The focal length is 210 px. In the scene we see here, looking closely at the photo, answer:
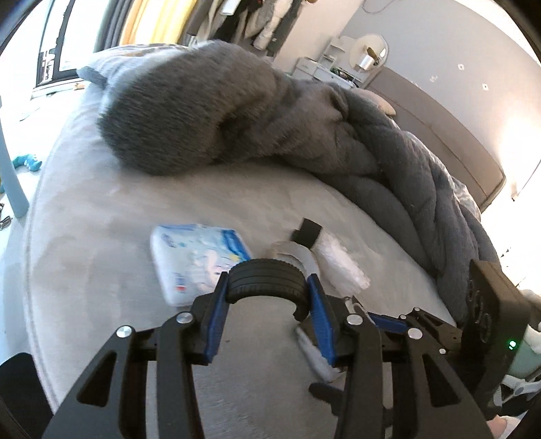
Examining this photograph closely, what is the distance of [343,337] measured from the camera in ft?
0.228

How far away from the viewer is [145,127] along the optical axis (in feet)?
0.446

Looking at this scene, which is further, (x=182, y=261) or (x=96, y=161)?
(x=96, y=161)

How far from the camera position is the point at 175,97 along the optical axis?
13.2 centimetres

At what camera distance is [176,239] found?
13.6 cm

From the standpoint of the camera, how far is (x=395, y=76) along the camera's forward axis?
1.392m

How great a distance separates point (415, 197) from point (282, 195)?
0.859ft

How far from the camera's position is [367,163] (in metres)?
0.357

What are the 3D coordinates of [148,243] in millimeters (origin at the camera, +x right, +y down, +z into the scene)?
(-93, 18, 142)

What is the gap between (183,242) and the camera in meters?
0.138

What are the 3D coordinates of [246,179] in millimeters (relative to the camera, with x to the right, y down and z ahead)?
(-30, -52, 269)

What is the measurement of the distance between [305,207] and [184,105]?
0.204m

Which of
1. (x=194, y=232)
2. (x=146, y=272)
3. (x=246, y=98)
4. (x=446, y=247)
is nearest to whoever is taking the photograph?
(x=146, y=272)

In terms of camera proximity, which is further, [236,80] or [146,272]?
[236,80]

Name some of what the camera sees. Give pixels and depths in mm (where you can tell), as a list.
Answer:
- grey bed [97,237]: 122 mm
- padded headboard [443,133]
- dark fleece blanket [235,110]: 182 mm

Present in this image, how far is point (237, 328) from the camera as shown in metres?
0.130

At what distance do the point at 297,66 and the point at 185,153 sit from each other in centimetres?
240.2

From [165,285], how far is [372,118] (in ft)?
1.302
